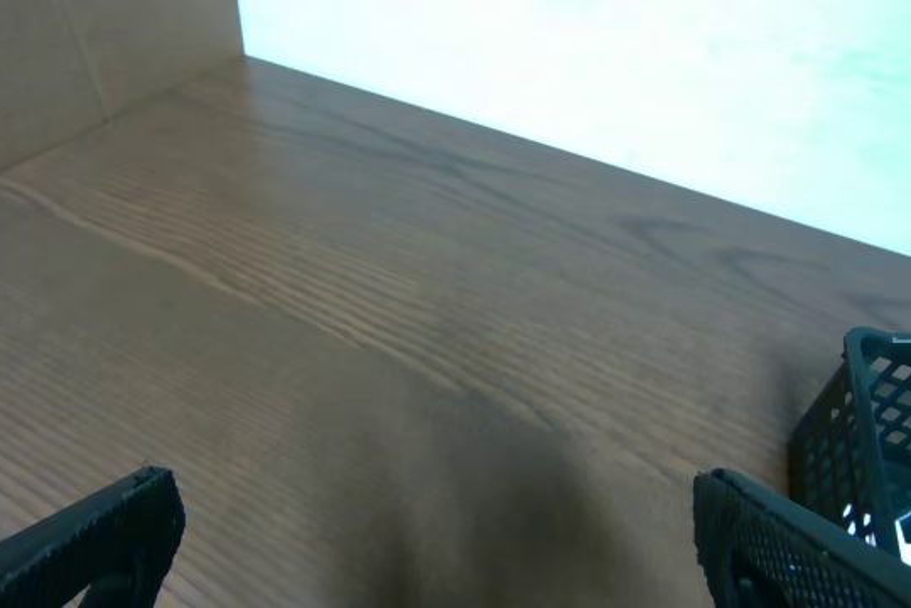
### From the fingertips, how far forward (along the gripper axis) is the black basket at (876, 446)? I need it in metres.
0.134 metres

### Relative to the gripper, is the black basket at (876, 446) on the left?
no

